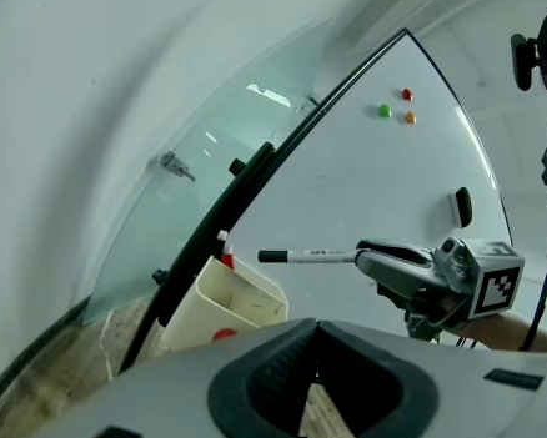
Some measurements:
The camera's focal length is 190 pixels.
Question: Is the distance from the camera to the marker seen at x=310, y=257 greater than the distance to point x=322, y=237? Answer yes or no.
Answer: No

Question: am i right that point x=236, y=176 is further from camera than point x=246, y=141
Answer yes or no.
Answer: No

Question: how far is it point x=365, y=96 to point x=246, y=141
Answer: Roughly 46.7 in

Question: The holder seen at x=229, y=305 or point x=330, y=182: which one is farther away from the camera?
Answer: Point x=330, y=182

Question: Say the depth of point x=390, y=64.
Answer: Roughly 12.2 in

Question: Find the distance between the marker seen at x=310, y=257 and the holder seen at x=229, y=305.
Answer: Roughly 4.8 in

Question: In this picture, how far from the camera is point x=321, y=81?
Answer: Roughly 64.6 in

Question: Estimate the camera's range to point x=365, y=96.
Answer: Roughly 11.9 in

